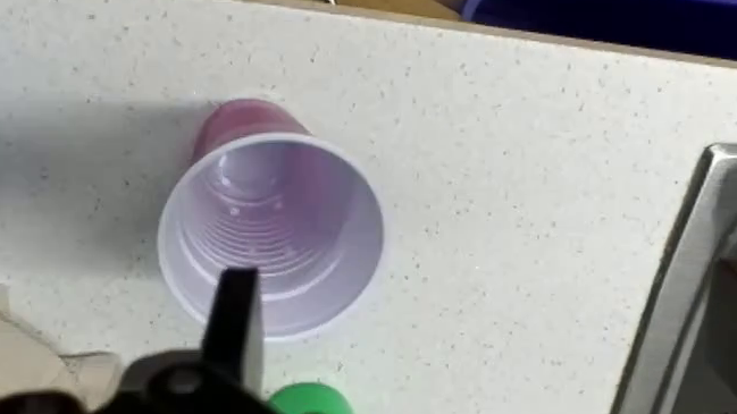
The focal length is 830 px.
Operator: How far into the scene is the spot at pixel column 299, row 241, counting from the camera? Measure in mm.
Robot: approx. 399 mm
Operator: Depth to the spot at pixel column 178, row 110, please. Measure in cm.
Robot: approx. 41.5 cm
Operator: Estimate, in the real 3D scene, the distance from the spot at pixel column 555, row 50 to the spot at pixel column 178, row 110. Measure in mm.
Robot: approx. 200 mm
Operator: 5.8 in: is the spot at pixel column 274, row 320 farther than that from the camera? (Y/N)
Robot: Y
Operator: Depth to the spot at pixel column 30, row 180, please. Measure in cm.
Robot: approx. 41.3 cm
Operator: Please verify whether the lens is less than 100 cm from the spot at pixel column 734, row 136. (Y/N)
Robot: Y
